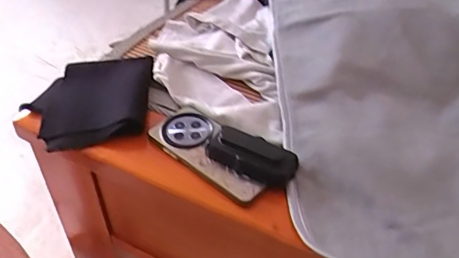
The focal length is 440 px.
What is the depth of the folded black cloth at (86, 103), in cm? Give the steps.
Edge pixels: (19, 108), (148, 95)
Real size ≈ 18.7 cm
Size in the image = sqrt((148 - 19)^2 + (108 - 95)^2) = 130 px
Depth = focal length * real size / size in the image = 440 * 18.7 / 130 = 63.3 cm
